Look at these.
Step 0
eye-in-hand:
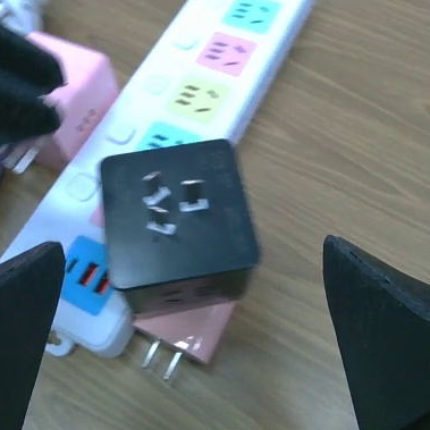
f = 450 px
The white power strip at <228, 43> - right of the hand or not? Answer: Yes.
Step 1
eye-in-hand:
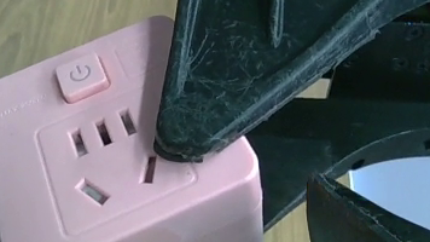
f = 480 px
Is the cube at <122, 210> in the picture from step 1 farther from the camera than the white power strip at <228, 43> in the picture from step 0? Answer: No.
